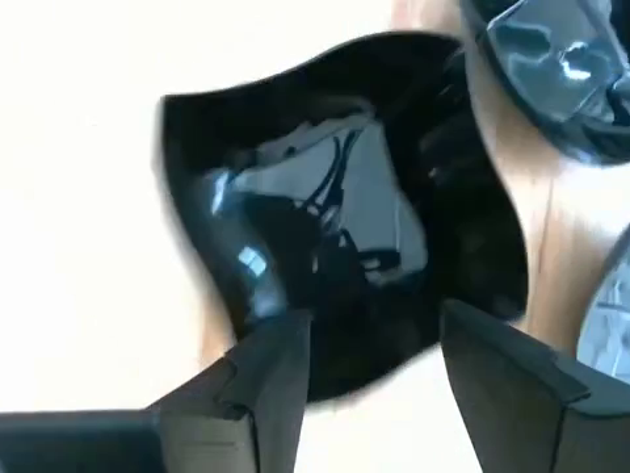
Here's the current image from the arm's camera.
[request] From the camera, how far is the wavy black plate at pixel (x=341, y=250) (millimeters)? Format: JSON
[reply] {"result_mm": 139}
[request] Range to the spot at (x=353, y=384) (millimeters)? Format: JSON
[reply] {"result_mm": 141}
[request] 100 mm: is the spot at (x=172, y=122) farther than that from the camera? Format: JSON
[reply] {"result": true}
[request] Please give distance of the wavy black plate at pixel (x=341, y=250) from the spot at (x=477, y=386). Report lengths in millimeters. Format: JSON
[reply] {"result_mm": 66}
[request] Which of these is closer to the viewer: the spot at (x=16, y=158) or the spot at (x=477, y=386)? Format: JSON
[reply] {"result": "spot at (x=477, y=386)"}
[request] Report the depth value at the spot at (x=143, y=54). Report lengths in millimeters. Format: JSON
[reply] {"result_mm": 134}
